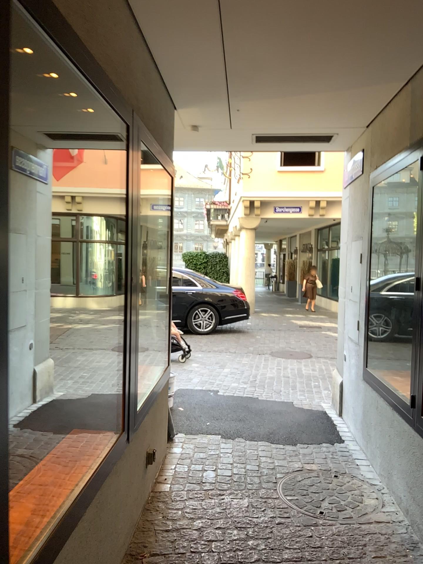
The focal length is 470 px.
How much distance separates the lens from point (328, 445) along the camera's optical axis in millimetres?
3863

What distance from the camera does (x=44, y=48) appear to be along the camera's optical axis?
154cm

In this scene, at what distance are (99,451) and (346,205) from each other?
3.43 m

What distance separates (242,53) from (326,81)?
2.16ft

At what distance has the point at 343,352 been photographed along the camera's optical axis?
4.31 metres

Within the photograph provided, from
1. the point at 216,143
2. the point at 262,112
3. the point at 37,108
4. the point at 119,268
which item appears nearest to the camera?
the point at 37,108

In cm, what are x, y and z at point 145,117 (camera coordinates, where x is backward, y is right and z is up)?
(-259, -37, 90)

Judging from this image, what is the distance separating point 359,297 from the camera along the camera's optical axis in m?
4.31

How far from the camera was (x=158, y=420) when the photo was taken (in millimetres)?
3236

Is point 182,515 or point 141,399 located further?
point 141,399

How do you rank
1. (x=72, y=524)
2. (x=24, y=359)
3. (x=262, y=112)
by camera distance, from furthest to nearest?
(x=262, y=112) > (x=24, y=359) > (x=72, y=524)

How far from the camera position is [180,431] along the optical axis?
4062 mm

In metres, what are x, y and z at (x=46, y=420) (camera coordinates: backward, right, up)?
(-1.98, -0.70, -0.59)

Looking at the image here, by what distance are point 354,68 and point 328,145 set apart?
1.84 meters

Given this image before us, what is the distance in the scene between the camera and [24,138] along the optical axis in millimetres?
1750

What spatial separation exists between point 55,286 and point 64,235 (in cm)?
25

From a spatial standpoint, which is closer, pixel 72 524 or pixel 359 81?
pixel 72 524

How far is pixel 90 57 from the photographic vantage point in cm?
163

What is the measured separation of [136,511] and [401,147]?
2.76 metres

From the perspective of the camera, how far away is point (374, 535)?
259 cm

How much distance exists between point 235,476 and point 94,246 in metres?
1.95

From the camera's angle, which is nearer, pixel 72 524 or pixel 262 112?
pixel 72 524

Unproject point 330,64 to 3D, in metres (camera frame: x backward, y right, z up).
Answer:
(-2.63, 0.66, 1.21)
